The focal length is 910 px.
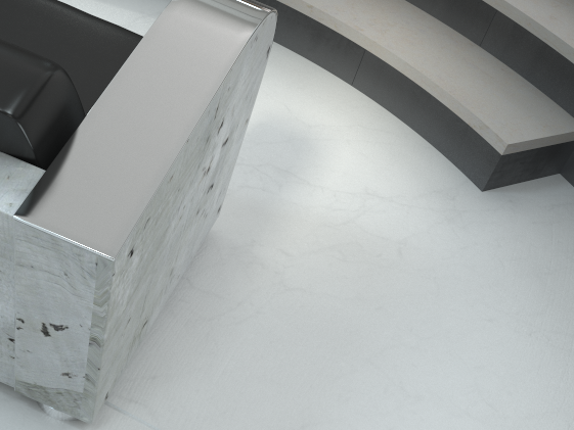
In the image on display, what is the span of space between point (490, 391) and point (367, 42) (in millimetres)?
1160

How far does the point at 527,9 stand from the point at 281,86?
2.59 feet

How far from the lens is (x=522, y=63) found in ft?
9.05

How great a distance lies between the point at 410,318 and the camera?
2084 millimetres

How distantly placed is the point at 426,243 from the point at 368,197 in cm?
20

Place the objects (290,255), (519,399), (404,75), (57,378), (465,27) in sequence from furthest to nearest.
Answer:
(465,27), (404,75), (290,255), (519,399), (57,378)

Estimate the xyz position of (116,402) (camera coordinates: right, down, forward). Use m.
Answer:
(-0.32, 0.35, 1.69)

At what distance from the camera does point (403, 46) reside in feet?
8.85

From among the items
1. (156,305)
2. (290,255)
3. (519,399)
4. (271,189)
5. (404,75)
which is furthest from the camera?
(404,75)

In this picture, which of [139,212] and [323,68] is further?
[323,68]

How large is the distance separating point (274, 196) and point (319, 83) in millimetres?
601

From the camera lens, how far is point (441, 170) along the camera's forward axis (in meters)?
2.58

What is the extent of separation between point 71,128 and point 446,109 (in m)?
1.45

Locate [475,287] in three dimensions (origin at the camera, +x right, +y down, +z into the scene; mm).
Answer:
(464, 179, 2232)

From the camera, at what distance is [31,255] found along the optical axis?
128 centimetres

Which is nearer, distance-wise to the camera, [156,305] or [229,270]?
[156,305]

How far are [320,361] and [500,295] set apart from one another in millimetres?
571

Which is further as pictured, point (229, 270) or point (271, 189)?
point (271, 189)

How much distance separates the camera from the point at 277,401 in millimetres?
1800

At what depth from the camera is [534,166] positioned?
8.61 feet

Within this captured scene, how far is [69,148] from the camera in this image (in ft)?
4.28

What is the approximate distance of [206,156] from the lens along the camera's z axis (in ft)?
5.20

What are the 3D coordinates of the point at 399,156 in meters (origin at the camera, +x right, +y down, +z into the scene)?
(0.32, -0.17, 2.57)
